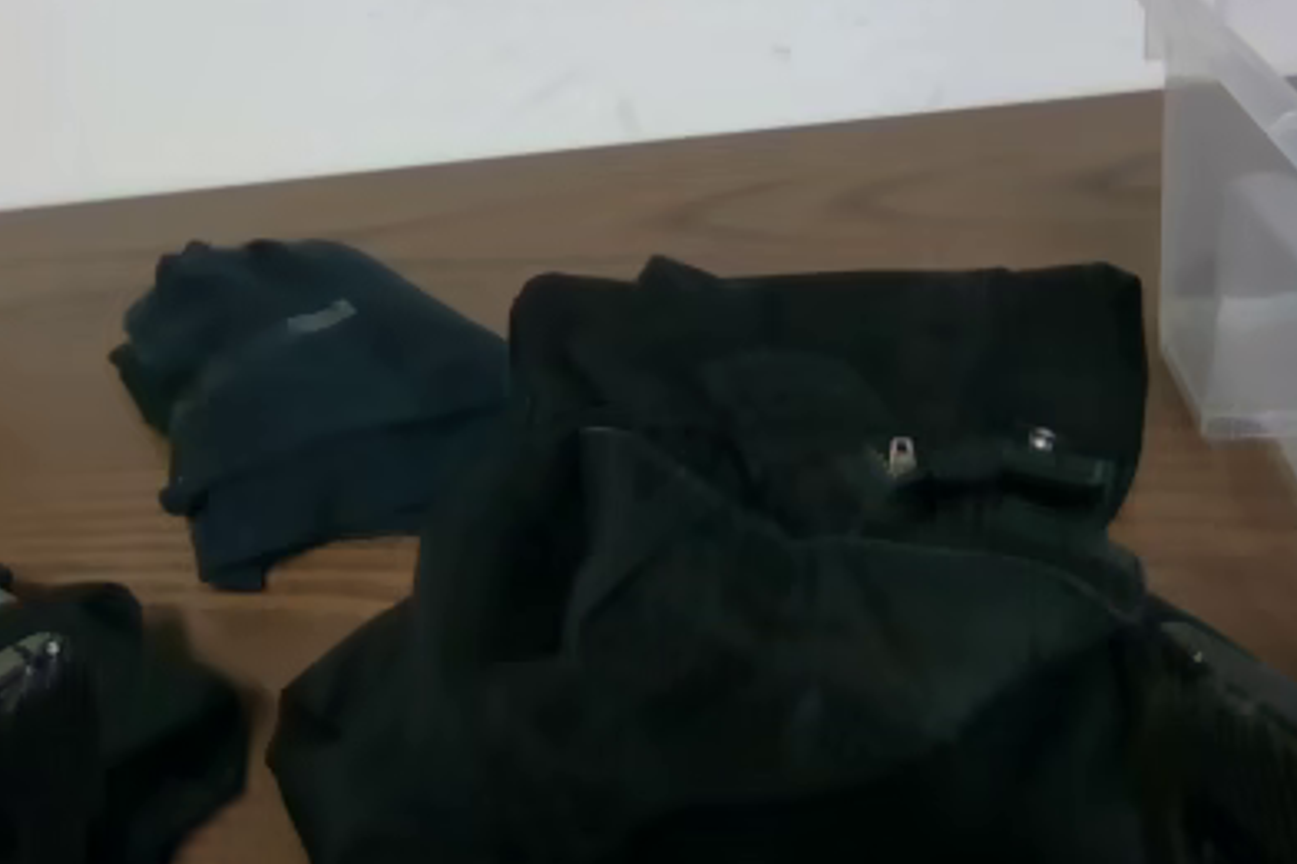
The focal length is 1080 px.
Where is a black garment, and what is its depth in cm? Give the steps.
Location: (319, 385)
Edges: (170, 436), (478, 325)
Span in pixels = √((478 - 170)² + (436 - 325)²) = 327 px
Physical span ≈ 12.2 cm
Depth = focal length × physical span / span in pixels = 1080 × 12.2 / 327 = 40.3 cm
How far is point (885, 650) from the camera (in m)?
0.225
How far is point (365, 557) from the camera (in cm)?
36.0
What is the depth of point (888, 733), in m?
0.212
